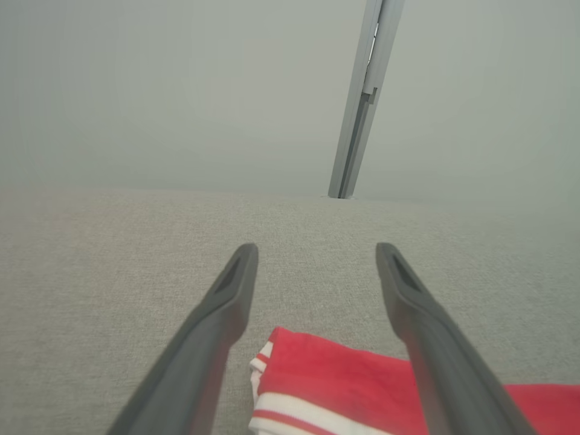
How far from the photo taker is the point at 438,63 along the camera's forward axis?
0.59 m

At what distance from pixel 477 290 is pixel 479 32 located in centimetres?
58.6

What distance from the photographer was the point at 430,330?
0.224 feet

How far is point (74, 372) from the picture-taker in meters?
0.17

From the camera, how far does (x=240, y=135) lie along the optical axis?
2.060 ft

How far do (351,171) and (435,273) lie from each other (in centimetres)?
44.0

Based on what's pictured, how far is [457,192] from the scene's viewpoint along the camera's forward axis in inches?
29.99

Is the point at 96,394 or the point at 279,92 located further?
the point at 279,92

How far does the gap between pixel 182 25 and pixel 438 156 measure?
0.61 meters

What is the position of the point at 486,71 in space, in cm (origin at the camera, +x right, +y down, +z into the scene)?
(43.5, -32.5, 60.3)

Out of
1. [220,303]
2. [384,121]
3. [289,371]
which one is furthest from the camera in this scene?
[384,121]

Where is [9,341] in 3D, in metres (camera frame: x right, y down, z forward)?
(-0.167, 0.074, 0.186)

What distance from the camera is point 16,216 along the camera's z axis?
308mm

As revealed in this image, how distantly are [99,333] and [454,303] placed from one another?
0.868 ft

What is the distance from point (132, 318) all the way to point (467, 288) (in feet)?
0.91

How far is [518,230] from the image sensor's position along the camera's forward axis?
40.4cm

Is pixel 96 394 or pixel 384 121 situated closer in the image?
pixel 96 394

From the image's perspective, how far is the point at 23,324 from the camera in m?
0.20

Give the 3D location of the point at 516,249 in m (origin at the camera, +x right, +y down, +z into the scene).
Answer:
(0.285, 0.041, 0.346)

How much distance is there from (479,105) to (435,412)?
77.6cm

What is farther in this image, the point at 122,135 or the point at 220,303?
the point at 122,135

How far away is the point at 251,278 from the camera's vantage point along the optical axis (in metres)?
0.09

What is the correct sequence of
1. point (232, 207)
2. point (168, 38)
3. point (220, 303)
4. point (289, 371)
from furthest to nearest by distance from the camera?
point (168, 38)
point (232, 207)
point (289, 371)
point (220, 303)
